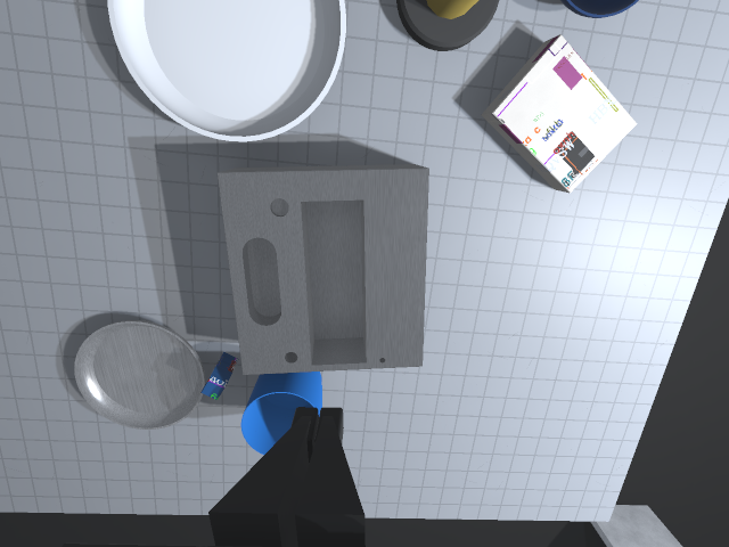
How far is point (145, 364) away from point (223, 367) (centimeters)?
10
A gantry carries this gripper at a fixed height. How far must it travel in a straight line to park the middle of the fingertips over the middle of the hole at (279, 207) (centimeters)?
6
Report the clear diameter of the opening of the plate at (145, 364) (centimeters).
13
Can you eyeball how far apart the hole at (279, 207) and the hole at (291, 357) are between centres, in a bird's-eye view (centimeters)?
15
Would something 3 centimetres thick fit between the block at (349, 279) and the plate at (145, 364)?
Yes
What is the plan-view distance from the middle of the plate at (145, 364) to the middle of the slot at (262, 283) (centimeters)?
20
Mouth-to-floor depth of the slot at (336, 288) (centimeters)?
6
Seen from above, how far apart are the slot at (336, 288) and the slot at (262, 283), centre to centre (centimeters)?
7
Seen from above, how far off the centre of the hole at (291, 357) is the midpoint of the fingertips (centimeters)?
12
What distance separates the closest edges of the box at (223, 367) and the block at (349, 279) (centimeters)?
3
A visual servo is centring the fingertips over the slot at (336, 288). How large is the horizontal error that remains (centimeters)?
4
